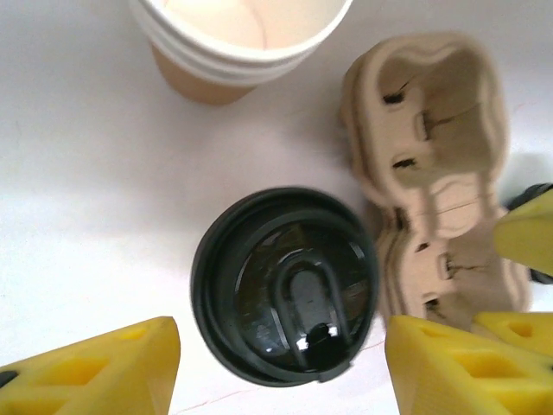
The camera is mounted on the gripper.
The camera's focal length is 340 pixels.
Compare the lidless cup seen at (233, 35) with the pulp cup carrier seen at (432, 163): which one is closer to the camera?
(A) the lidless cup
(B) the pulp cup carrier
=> A
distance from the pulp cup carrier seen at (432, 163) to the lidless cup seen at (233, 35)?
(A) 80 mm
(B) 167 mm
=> B
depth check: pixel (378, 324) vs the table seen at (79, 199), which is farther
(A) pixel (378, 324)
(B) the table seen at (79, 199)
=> A
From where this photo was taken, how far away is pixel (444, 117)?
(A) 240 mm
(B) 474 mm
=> A
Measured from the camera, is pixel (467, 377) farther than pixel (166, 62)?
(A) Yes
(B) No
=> B
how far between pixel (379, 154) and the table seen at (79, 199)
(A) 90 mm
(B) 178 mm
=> B
